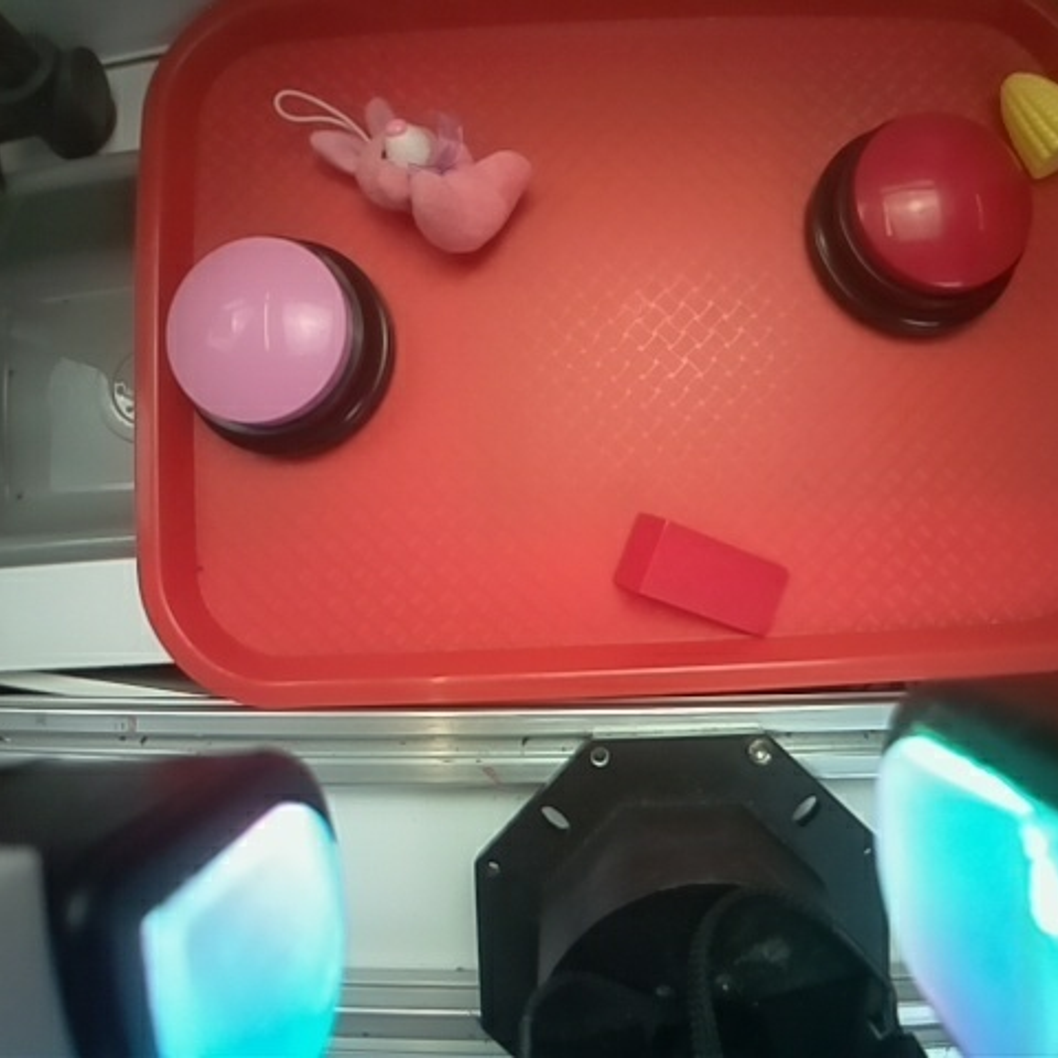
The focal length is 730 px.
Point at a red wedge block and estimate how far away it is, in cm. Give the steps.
Location: (702, 574)
Edge pixels: (624, 547), (776, 605)
Apparent size = √((776 − 624)² + (605 − 547)²) = 163 px
Actual size ≈ 6.5 cm
Distance from the camera = focal length × actual size / apparent size = 730 × 6.5 / 163 = 29.1 cm
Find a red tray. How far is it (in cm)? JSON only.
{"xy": [611, 664], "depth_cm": 28.5}
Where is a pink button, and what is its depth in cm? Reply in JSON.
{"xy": [267, 331], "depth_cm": 26.1}
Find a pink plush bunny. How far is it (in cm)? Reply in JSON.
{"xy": [444, 181], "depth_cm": 26.6}
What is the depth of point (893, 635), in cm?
29.2
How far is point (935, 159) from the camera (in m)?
0.268
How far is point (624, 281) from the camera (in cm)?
29.7
